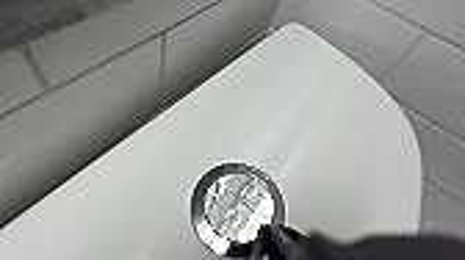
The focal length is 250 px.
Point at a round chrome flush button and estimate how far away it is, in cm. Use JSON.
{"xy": [236, 203], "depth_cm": 16.3}
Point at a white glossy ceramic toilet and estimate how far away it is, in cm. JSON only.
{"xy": [292, 114], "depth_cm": 22.4}
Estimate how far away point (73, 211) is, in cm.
14.6
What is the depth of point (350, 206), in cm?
18.2
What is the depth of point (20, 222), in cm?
13.7
